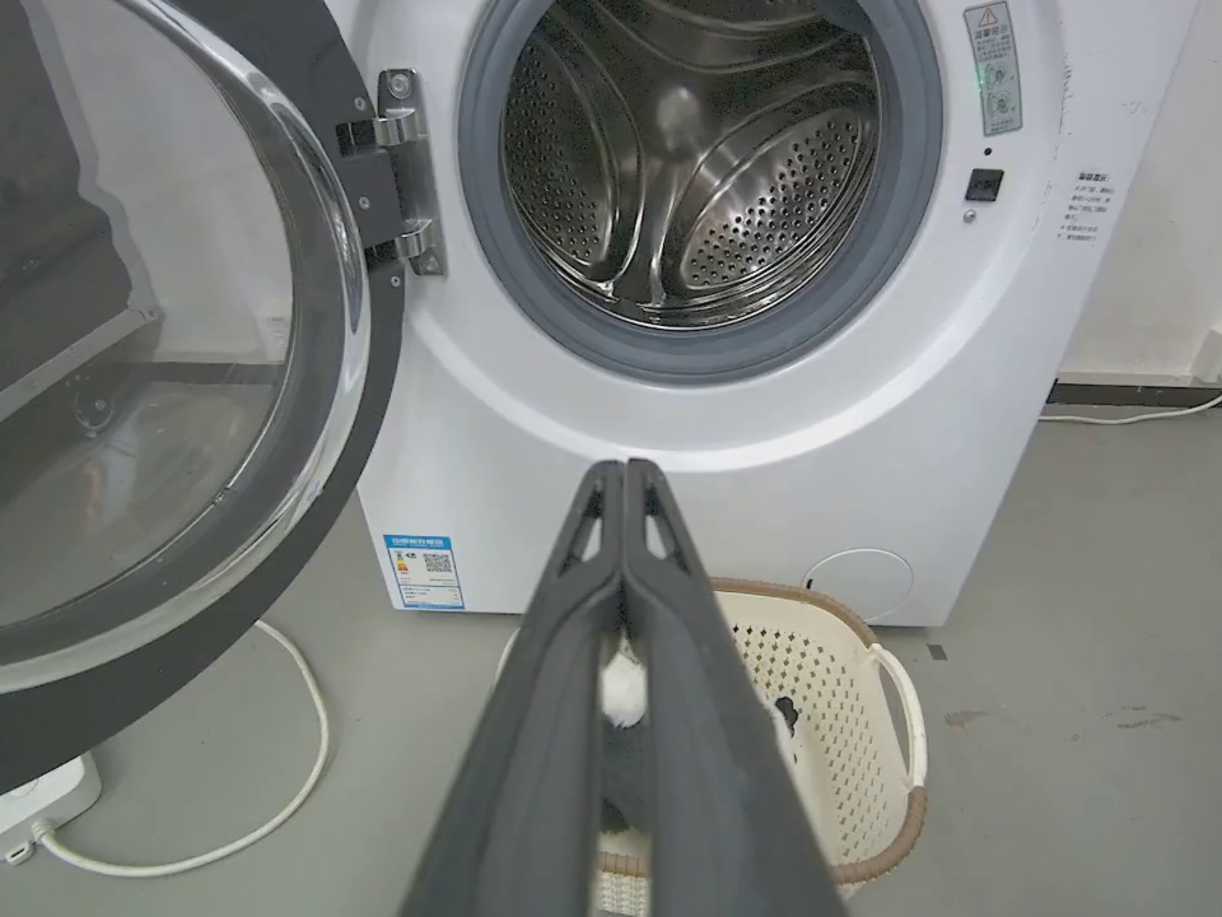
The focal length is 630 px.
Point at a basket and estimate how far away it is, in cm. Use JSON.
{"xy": [812, 653], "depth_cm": 56.5}
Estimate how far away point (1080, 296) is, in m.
0.461
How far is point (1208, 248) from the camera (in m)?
0.967
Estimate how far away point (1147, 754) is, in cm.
59.0
